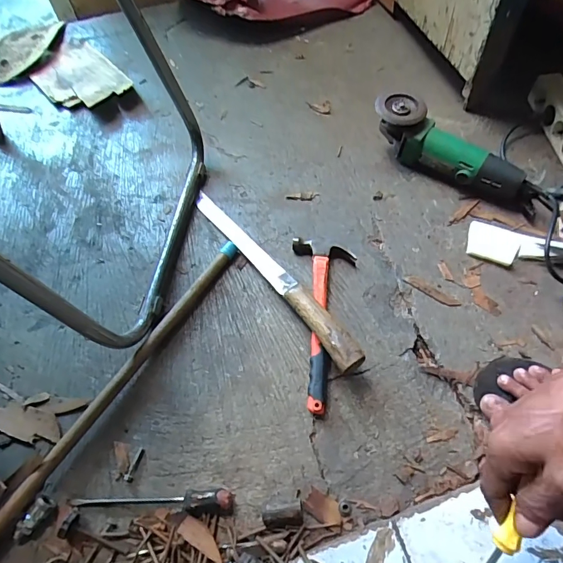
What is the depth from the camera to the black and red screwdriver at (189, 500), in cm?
48.7
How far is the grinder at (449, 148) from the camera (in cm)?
69.3
